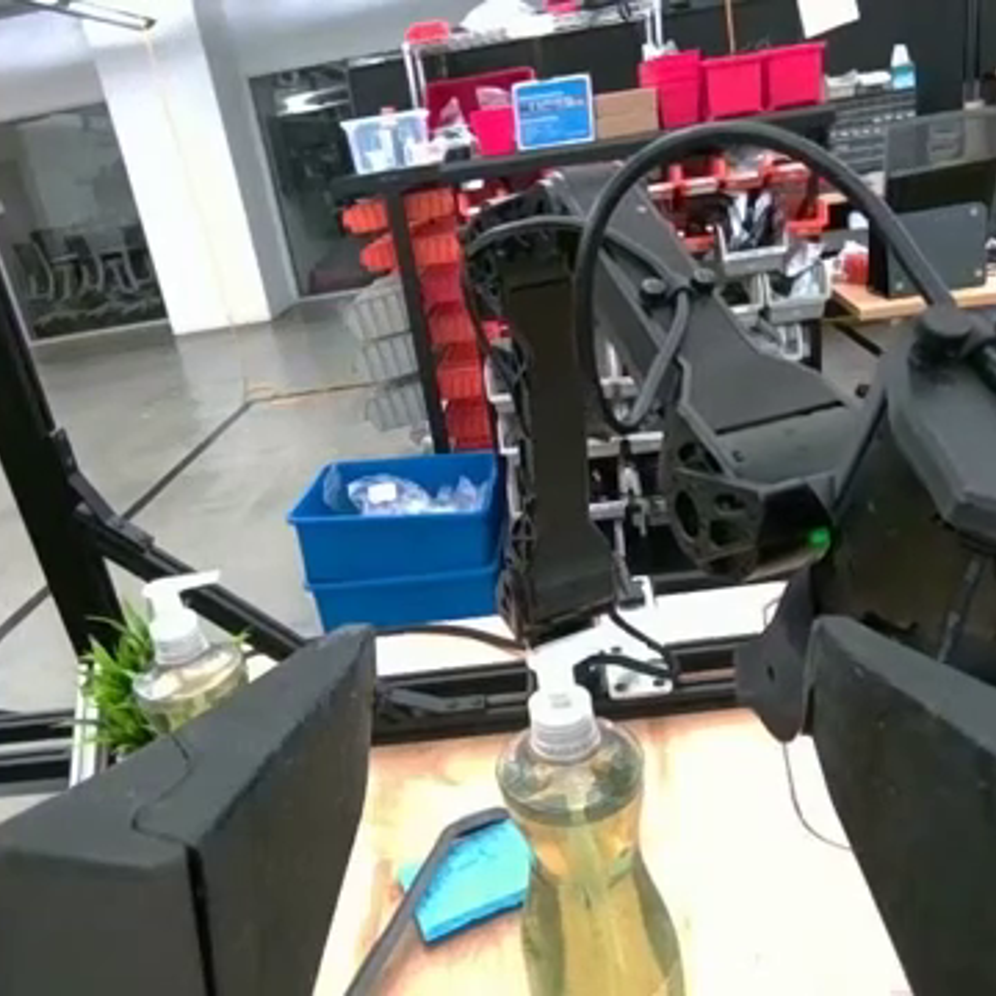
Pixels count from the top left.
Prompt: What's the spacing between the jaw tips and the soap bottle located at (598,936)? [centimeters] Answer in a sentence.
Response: I'd put it at 31.2 cm.

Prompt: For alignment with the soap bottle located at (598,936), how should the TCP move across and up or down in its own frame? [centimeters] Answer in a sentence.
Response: Go 3.2 cm right and 24.6 cm down.

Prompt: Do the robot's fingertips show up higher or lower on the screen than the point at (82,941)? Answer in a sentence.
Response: The robot's fingertips are higher in the image.

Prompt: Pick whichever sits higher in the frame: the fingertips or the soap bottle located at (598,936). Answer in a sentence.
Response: In the frame, the fingertips appear higher than the soap bottle located at (598,936).

